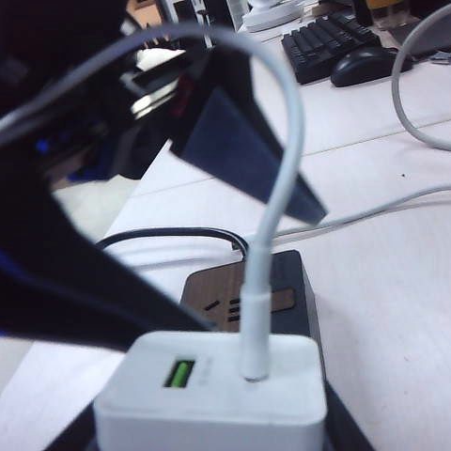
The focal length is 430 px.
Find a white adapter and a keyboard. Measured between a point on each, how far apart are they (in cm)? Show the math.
White adapter: at (177, 395), depth ~ 8.3 cm
Keyboard: at (315, 47), depth ~ 72.4 cm
Difference in the image plane ~ 34.9 cm
Depth difference = 72.4 - 8.3 = 64.1 cm
Straight-line distance = sqrt(difference in the image plane**2 + depth difference**2) = sqrt(34.9**2 + 64.1**2) = 73.0 cm
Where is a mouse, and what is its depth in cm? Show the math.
Location: (363, 65)
Opposite edges: (360, 49), (368, 81)
Size in the image = sqrt((368 - 360)**2 + (81 - 49)**2) = 33 px
Real size ~ 4.6 cm
Distance = focal length * real size / size in the image = 430 * 4.6 / 33 = 59.9 cm
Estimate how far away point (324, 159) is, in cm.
42.1
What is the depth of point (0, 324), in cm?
12.1
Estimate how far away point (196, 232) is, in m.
0.332
